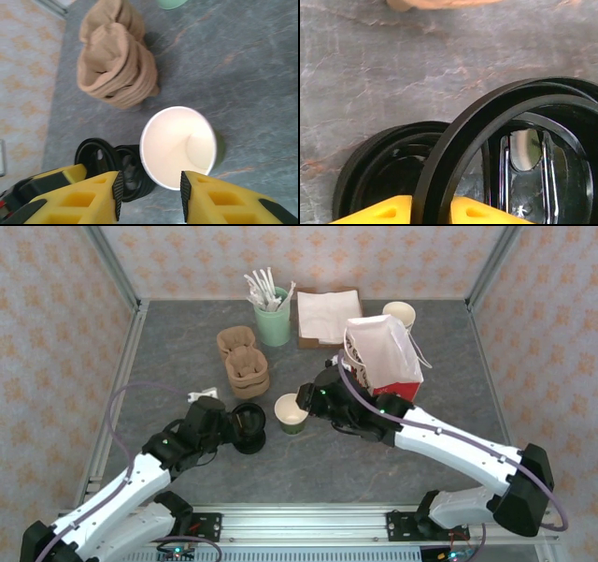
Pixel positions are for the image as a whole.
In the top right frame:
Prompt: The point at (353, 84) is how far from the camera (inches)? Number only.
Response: 8.0

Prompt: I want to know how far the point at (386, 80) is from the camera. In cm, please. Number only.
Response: 21.3

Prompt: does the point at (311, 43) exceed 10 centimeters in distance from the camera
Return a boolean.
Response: true

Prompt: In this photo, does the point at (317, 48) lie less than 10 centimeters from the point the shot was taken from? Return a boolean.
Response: false

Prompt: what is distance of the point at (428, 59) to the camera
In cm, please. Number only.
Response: 22.9

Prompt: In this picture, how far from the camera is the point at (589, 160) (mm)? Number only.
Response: 127

